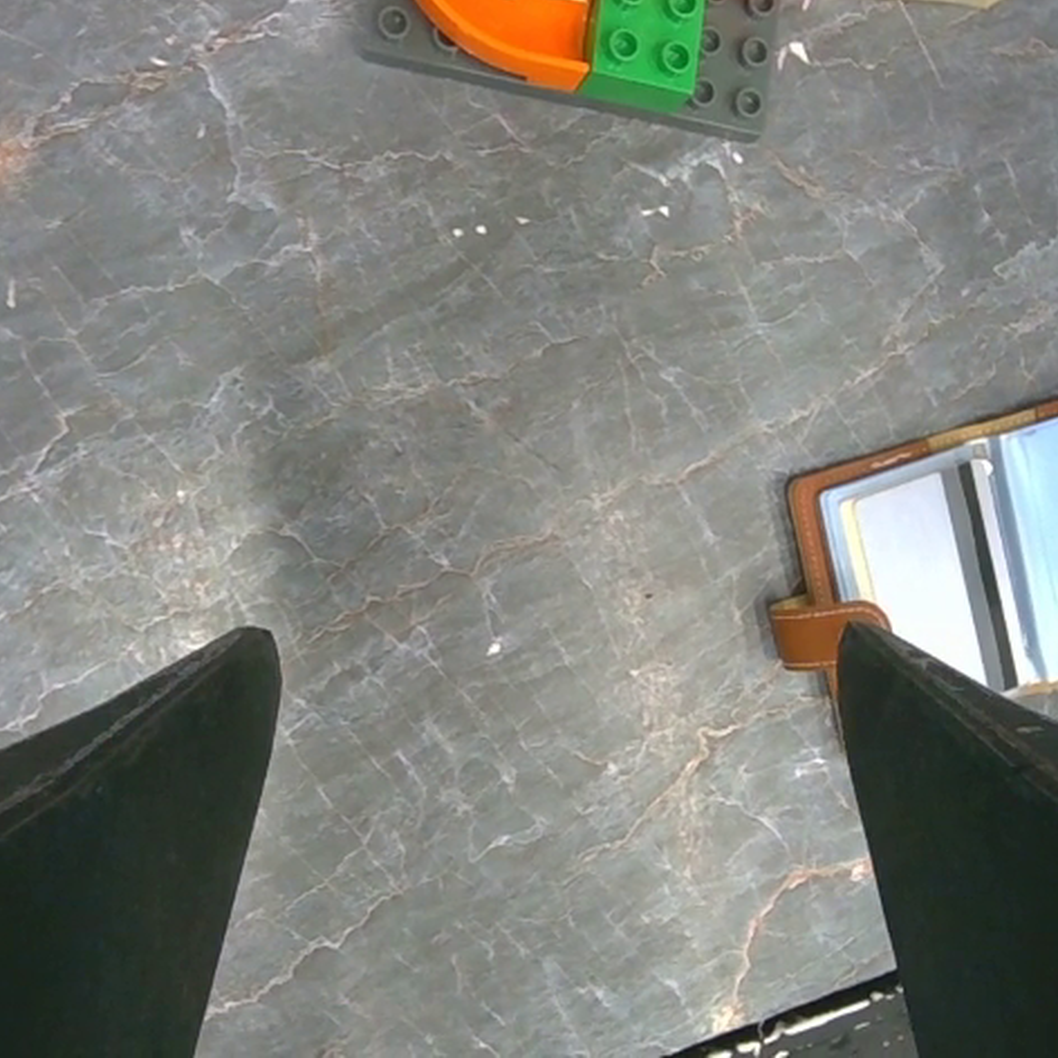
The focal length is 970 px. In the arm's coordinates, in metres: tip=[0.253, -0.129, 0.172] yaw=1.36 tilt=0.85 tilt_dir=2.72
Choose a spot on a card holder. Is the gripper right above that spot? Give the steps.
Card holder: at (812, 615)
Spot straight below the gripper: (444, 556)
Gap right in the picture ≈ 0.119 m
Gap up in the picture ≈ -0.022 m
Picture right, in the arm's axes = (cos(yaw), sin(yaw)) = (cos(1.36), sin(1.36)) = (0.209, 0.978)
Picture up, in the arm's axes = (-sin(yaw), cos(yaw)) = (-0.978, 0.209)
Move = gap right × picture right + gap up × picture up = 0.119 × (0.209, 0.978) + (-0.022) × (-0.978, 0.209) = (0.046, 0.112) m
Target = tip + move = (0.253, -0.129) + (0.046, 0.112) = (0.299, -0.017) m
Distance to move = √(0.046² + 0.112²) = 0.121 m
Lined up (within 0.02 m)? 0.121 ≥ 0.02, so no
